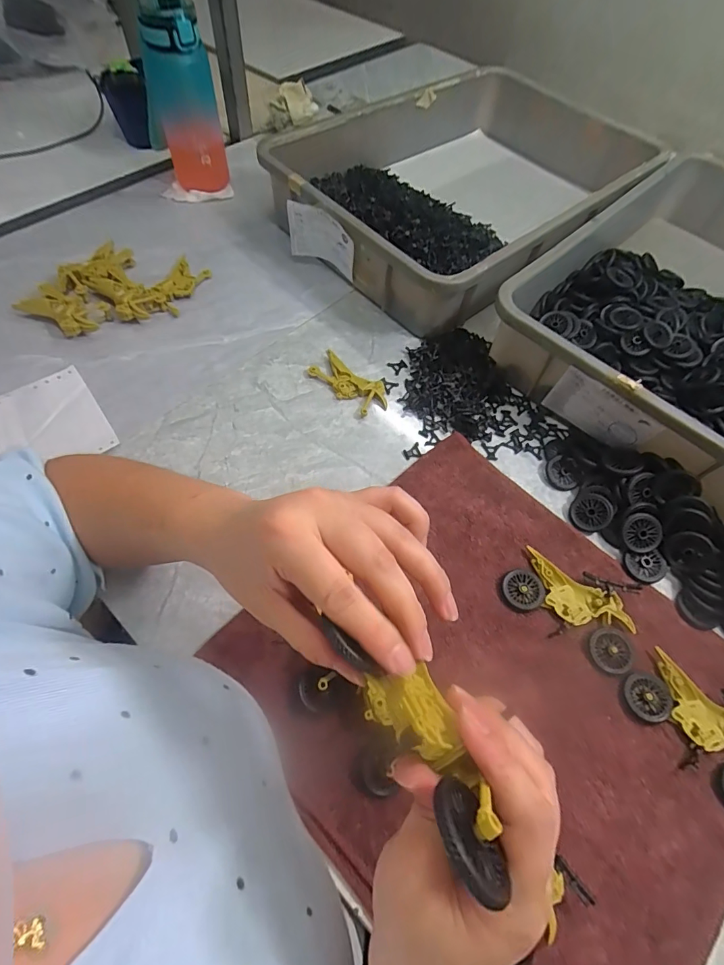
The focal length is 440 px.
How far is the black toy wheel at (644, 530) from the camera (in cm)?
42.0
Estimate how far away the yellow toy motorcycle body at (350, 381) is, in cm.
50.9
